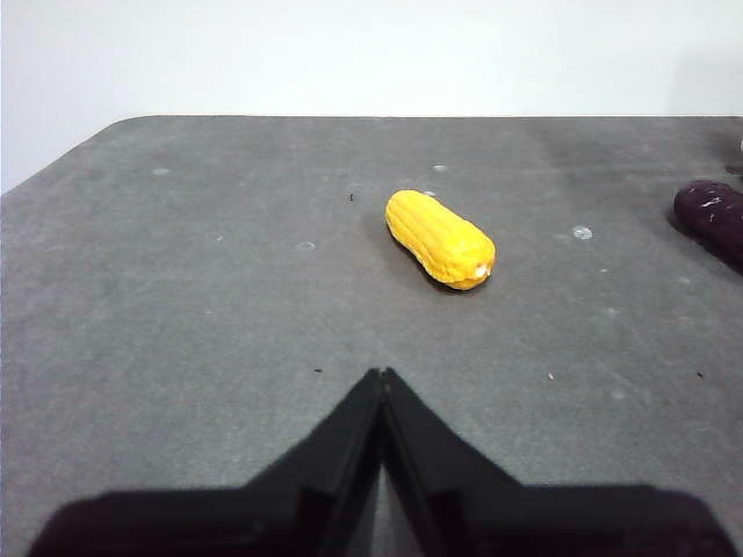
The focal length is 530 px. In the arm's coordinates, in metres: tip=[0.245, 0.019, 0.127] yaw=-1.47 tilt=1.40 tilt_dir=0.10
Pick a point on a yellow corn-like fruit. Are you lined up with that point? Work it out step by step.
Yellow corn-like fruit: at (449, 246)
Where the gripper would land if lowered straight down: below the image
Error right in the image ≈ 0.048 m
Error up in the image ≈ 0.231 m
Image right, in the arm's axes = (cos(yaw), sin(yaw)) = (cos(-1.47), sin(-1.47)) = (0.101, -0.995)
Image up, in the arm's axes = (-sin(yaw), cos(yaw)) = (0.995, 0.101)
Move = error right × image right + error up × image up = 0.048 × (0.101, -0.995) + 0.231 × (0.995, 0.101) = (0.235, -0.024) m
New position = tip + move = (0.245, 0.019) + (0.235, -0.024) = (0.480, -0.005) m
Distance to move = √(0.235² + (-0.024)²) = 0.236 m
Lined up (within 0.02 m)? 0.236 ≥ 0.02, so no
